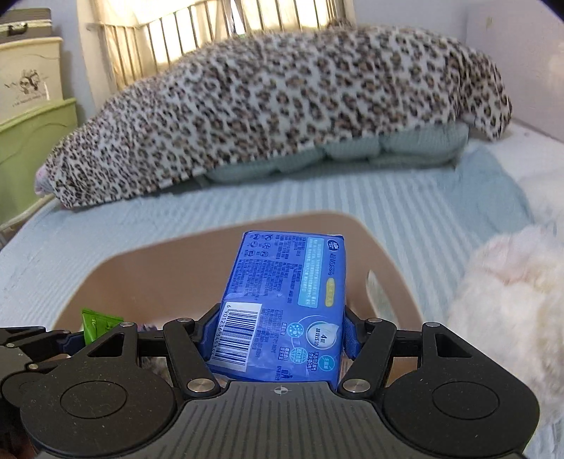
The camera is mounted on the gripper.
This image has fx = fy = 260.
How far does the camera sit from the green packet at 98,325 (cm)? Roughly is fine. Don't use digits.
Answer:
Sixteen centimetres
How far does the camera sit from the blue tissue pack at 285,300 (cm)? Roughly is fine. Don't use digits.
Answer:
Twelve centimetres
How far does the camera sit from the surface at 468,240 (cm)? Roughly is fine. Don't use digits.
Answer:
Thirty-four centimetres
How far does the camera sit from the surface at 76,231 (cm)? Roughly is fine. Don't use digits.
Answer:
Fifty-nine centimetres
